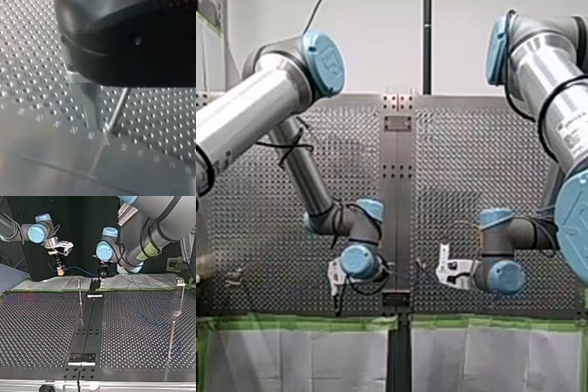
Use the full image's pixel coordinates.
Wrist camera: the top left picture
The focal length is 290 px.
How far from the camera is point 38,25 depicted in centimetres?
48.1

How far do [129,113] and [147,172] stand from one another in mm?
94

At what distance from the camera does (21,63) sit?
0.391m

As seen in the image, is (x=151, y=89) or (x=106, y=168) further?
(x=151, y=89)

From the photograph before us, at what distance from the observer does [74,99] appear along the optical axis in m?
0.365

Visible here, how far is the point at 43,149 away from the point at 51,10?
0.325 meters

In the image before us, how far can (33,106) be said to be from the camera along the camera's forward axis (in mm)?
338

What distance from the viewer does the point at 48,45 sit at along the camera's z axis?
44.5 centimetres

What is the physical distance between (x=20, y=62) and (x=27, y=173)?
17.7 cm

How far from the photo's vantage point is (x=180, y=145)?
35.2cm

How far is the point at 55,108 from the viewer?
13.53 inches

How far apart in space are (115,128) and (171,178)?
3.44 inches

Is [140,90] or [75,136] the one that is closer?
[75,136]

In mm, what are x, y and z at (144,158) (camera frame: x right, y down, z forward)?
(53, 69, 318)

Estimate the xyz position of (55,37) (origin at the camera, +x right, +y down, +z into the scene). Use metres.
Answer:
(-0.067, -0.096, 0.469)

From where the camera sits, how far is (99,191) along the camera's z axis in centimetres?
27.0

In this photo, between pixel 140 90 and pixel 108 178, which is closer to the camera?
pixel 108 178
